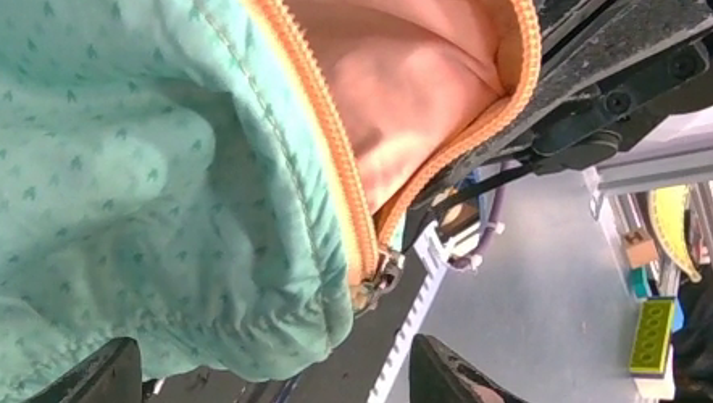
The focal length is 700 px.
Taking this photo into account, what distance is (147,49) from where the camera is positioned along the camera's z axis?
11.3 cm

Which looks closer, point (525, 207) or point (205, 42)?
point (205, 42)

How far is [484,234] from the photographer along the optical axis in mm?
521

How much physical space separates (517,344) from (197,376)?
0.33 metres

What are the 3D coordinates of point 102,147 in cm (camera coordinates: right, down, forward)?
(-4.4, -0.9, 11.8)

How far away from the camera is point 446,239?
18.87 inches

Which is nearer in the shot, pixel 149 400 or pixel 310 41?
pixel 310 41

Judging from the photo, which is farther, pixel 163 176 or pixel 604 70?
pixel 604 70

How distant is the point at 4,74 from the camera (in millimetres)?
122

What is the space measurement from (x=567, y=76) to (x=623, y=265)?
0.72 m

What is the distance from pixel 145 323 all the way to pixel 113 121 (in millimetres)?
50

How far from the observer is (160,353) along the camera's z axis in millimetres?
158

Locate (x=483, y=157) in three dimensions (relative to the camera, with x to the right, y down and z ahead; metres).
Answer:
(0.026, -0.009, 0.151)

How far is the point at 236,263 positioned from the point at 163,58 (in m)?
0.04

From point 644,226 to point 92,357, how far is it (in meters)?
0.89

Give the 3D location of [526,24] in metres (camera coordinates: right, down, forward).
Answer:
(0.030, -0.031, 0.132)

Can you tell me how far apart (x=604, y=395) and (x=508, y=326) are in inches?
9.03

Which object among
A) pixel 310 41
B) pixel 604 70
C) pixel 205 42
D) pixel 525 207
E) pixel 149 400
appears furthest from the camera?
pixel 525 207

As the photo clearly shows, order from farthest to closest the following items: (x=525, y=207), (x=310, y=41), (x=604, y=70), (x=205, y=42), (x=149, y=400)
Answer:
(x=525, y=207)
(x=149, y=400)
(x=604, y=70)
(x=310, y=41)
(x=205, y=42)

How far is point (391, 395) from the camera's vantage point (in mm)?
394

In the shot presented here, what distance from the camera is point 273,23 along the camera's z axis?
4.59 inches

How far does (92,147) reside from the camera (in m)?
0.12

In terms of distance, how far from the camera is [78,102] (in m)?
0.12
